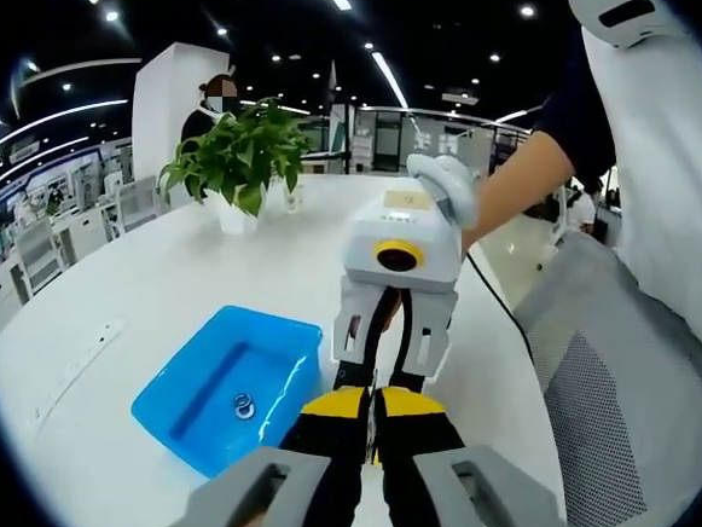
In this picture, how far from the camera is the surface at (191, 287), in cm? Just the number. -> 38.8
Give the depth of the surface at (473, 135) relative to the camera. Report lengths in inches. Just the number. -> 188.1
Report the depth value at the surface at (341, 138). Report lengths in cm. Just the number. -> 183.5
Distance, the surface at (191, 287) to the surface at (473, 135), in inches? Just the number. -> 239.2
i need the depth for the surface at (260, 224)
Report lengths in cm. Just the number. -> 68.7
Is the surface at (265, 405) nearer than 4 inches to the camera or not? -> No
